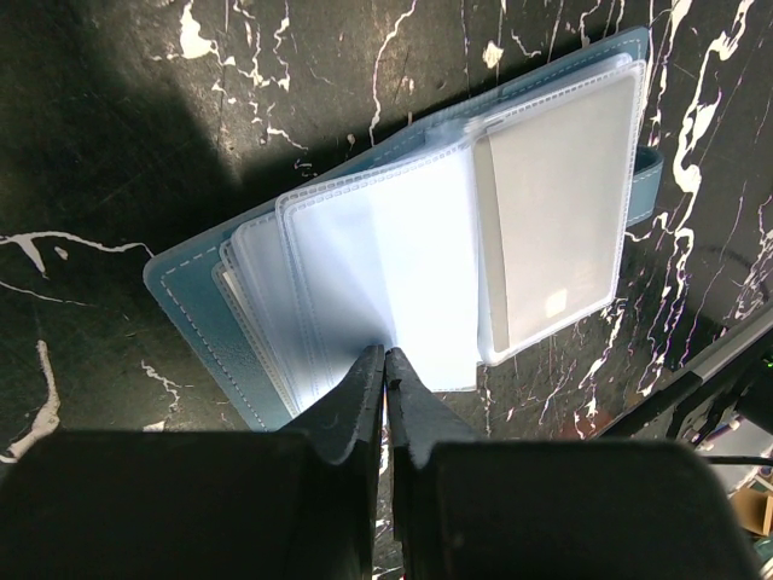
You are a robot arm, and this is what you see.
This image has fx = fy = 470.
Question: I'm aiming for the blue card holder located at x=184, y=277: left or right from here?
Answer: left

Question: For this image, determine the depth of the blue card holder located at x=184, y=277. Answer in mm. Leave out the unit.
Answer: 100

